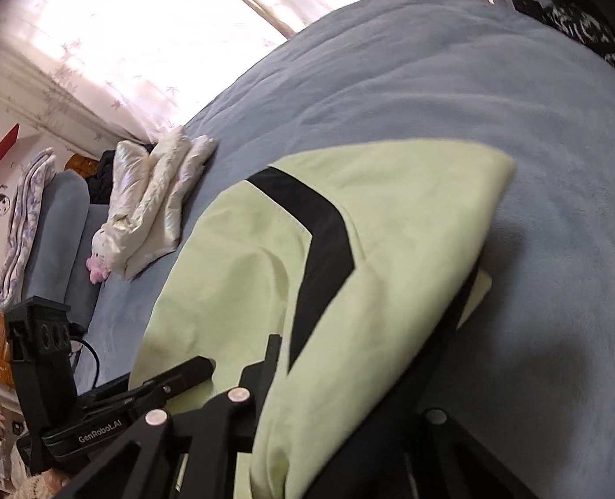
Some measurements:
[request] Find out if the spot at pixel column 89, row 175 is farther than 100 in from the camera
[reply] no
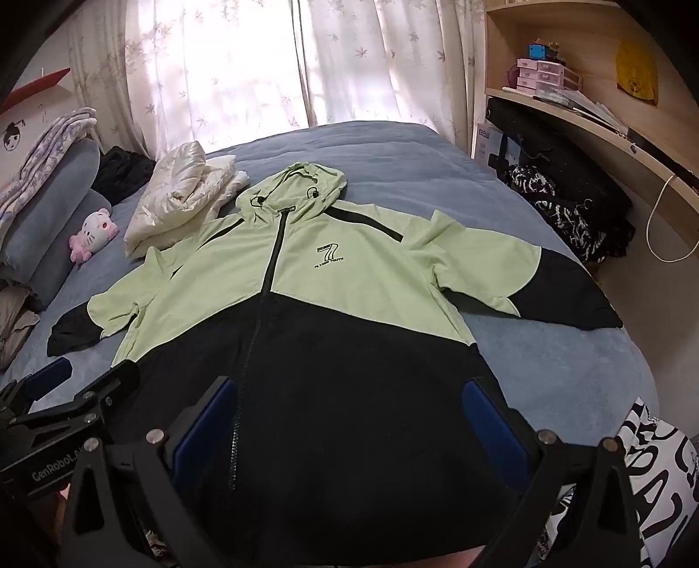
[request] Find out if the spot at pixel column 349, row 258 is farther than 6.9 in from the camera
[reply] yes
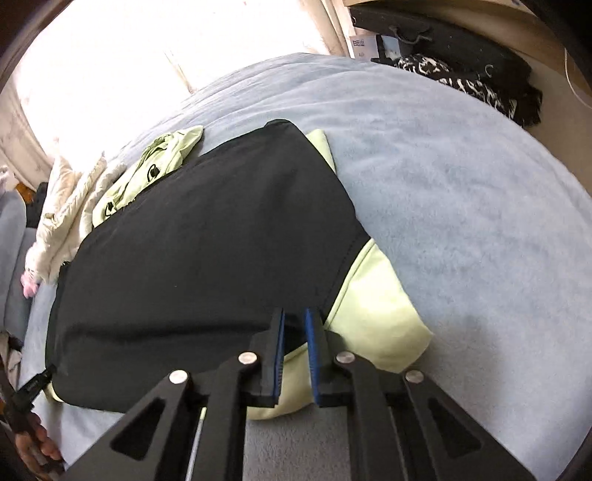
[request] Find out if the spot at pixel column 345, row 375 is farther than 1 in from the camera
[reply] yes
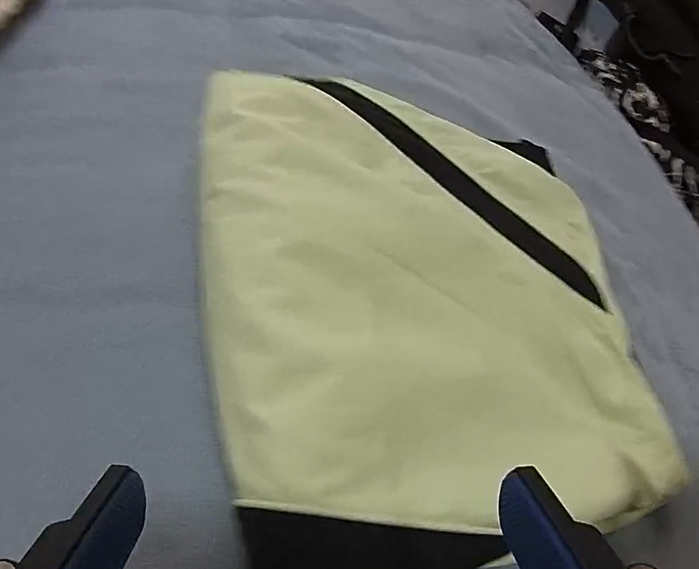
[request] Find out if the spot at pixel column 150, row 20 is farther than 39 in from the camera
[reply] no
